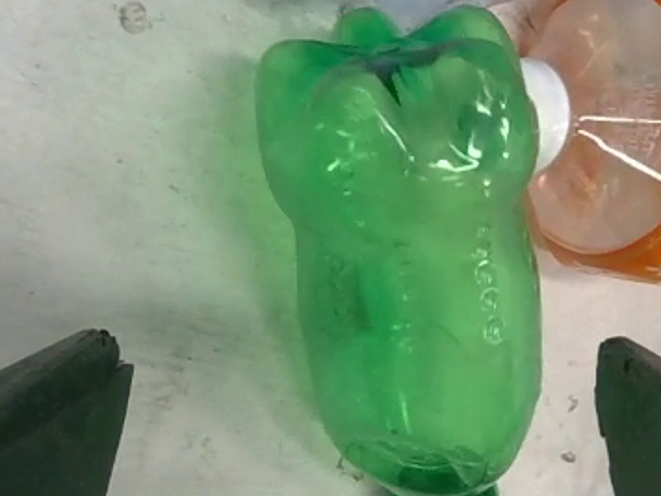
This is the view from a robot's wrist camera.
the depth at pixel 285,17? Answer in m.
0.203 metres
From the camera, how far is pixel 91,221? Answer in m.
0.181 metres
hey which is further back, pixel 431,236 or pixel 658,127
pixel 658,127
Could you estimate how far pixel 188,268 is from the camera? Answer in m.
0.198 metres
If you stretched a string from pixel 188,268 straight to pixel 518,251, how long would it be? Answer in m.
0.079 metres
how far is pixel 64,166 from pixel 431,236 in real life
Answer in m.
0.080 metres
